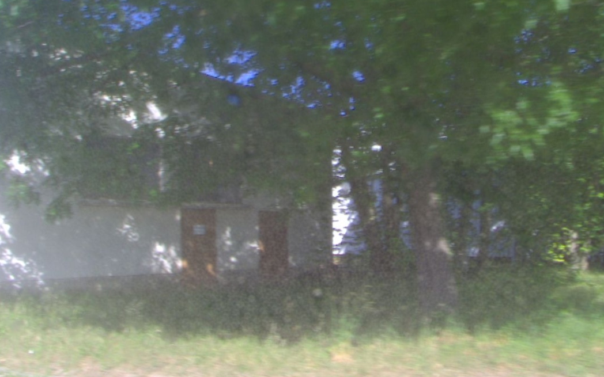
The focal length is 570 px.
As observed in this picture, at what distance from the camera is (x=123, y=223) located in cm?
1221

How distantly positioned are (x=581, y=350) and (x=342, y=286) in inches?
244

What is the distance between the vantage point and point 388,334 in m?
6.53

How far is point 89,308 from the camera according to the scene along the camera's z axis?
7785mm

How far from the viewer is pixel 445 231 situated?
7122 millimetres

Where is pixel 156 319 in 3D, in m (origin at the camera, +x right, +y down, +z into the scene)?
(-2.06, 1.78, 7.87)

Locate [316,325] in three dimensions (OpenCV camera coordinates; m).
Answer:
(0.18, 1.69, 7.11)

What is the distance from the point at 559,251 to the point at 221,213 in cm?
1283

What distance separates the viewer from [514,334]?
6.59 meters

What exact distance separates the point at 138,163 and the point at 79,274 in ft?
21.5

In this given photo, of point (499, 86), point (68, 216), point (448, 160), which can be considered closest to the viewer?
point (499, 86)

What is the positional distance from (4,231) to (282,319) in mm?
6386

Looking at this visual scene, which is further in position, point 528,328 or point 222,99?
point 528,328

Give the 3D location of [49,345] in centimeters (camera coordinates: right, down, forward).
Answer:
(-293, 175, 642)

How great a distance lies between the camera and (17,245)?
427 inches

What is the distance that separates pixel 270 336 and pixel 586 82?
166 inches

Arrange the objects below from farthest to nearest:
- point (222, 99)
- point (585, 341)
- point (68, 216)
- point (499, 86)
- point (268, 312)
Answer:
point (268, 312) > point (68, 216) > point (585, 341) > point (222, 99) > point (499, 86)

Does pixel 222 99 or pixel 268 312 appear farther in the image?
pixel 268 312

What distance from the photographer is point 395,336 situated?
6.47m

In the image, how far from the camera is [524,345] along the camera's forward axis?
19.4ft

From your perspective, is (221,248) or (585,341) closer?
(585,341)

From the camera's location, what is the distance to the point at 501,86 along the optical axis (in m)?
4.42

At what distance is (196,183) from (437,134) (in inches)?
103
